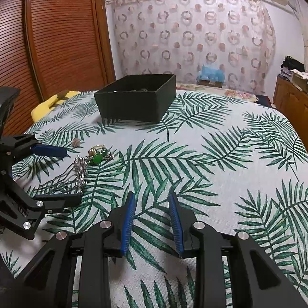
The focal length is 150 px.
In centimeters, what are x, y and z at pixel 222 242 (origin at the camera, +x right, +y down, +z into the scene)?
(3.8, 4.8, 6.4)

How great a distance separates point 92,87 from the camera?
45.78 inches

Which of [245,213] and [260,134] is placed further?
[260,134]

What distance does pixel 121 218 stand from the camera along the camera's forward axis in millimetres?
85

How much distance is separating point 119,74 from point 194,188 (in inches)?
99.18

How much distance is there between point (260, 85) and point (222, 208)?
2.195m

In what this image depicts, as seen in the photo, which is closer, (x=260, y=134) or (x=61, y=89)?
(x=260, y=134)

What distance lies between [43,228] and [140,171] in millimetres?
139

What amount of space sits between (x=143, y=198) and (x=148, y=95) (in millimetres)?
153

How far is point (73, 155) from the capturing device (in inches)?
8.12

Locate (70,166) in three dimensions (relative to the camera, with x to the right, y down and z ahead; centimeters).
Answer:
(-12.1, 1.7, 19.0)

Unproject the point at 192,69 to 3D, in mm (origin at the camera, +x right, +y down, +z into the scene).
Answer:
(548, -1197, 1785)

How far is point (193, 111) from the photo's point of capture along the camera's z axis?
27.2 centimetres

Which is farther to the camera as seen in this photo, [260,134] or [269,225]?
[260,134]

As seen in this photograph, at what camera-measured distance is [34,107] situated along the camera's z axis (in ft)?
2.301

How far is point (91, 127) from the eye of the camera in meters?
0.264

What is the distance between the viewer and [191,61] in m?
1.713

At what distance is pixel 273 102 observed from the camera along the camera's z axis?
60.75 inches

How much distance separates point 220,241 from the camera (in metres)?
0.063

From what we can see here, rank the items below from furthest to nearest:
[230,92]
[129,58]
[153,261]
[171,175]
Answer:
[129,58]
[230,92]
[171,175]
[153,261]

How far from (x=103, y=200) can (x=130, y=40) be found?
2.384 meters

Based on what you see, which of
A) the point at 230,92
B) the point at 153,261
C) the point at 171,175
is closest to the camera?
the point at 153,261

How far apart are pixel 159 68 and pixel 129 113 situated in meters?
2.061
